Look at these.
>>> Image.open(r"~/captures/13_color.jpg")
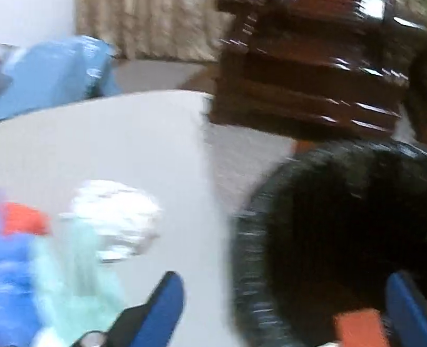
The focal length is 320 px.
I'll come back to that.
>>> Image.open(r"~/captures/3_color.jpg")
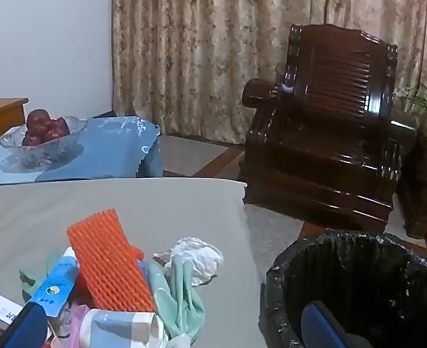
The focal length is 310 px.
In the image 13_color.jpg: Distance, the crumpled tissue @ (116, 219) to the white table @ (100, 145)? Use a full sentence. In the real scene, the crumpled tissue @ (116, 219) and the white table @ (100, 145) are separated by 19 centimetres, point to point.
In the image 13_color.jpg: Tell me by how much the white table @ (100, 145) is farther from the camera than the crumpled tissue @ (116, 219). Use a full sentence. Compared with the crumpled tissue @ (116, 219), the white table @ (100, 145) is farther from the lens by 16 centimetres.
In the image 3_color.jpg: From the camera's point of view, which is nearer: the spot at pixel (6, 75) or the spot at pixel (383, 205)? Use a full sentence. Checking the spot at pixel (6, 75) against the spot at pixel (383, 205), the one with less depth is the spot at pixel (383, 205).
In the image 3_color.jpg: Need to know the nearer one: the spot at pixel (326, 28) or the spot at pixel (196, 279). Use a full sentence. Of the spot at pixel (326, 28) and the spot at pixel (196, 279), nearest the camera position is the spot at pixel (196, 279).
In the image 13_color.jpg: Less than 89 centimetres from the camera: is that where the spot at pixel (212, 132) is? No.
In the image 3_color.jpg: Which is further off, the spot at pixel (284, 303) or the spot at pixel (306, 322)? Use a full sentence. Between the spot at pixel (284, 303) and the spot at pixel (306, 322), the one lying at greater depth is the spot at pixel (284, 303).
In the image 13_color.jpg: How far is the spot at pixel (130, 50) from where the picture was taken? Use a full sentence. The spot at pixel (130, 50) lies at roughly 228 centimetres from the camera.
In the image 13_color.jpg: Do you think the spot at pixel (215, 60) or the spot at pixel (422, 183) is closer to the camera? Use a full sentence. Comparing how far the spot at pixel (215, 60) and the spot at pixel (422, 183) are from the camera, the nearer is the spot at pixel (422, 183).
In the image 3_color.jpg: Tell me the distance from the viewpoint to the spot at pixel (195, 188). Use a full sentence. Measured from the camera, the spot at pixel (195, 188) is 69 centimetres away.
